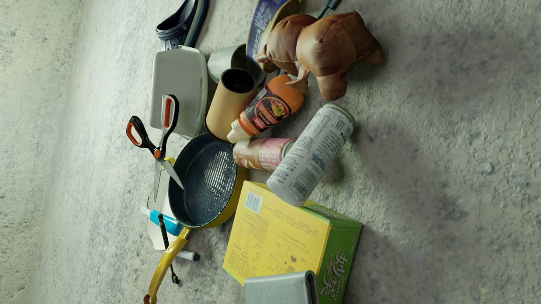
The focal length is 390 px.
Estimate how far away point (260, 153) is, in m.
0.636
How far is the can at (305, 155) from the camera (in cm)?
53.5
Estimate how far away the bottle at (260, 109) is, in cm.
66.1
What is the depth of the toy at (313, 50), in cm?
58.0
